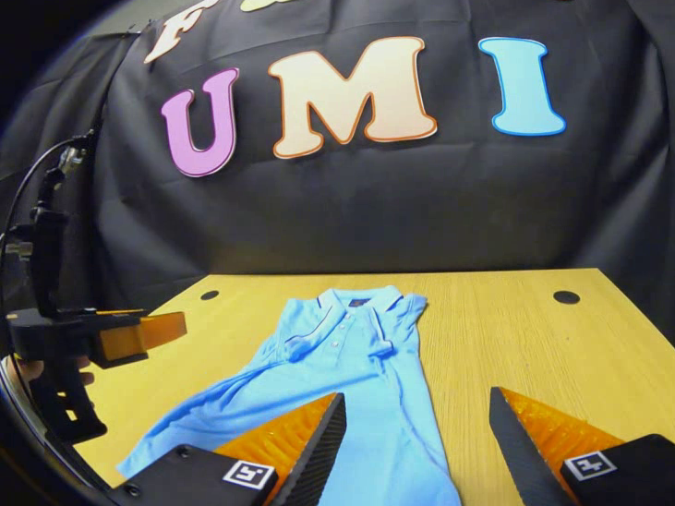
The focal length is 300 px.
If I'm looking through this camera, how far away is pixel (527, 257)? around 0.568 m
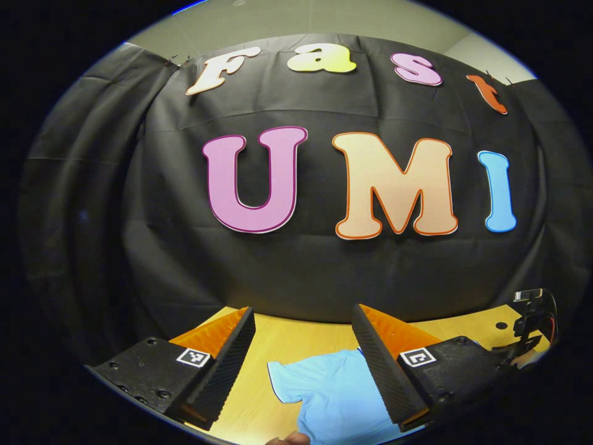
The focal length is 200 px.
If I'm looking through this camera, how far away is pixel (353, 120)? around 0.438 m
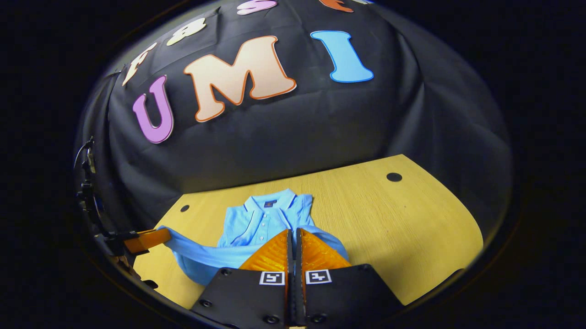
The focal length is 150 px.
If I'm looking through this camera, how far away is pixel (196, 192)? around 0.578 m
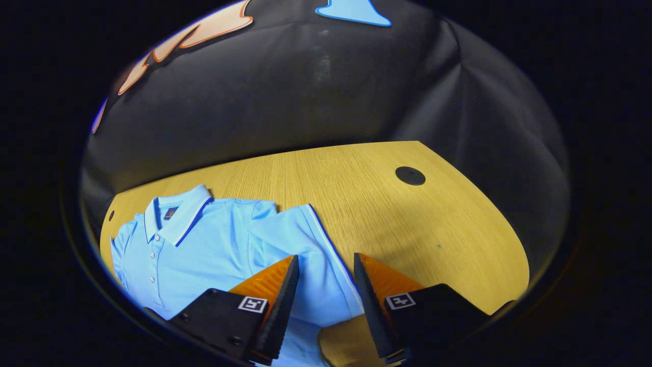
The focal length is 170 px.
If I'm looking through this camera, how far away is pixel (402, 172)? around 0.243 m
